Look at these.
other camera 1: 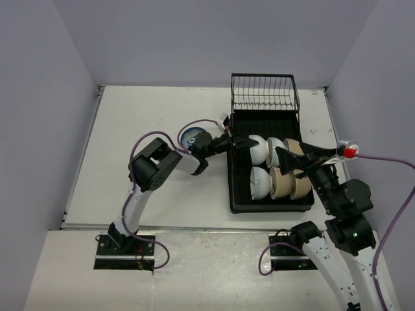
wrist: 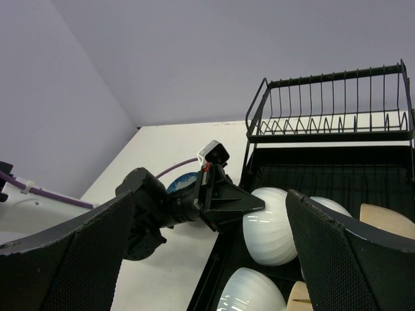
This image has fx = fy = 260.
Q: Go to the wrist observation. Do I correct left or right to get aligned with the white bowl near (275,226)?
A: Right.
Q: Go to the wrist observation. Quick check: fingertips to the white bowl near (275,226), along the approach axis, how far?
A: 6.3 centimetres.
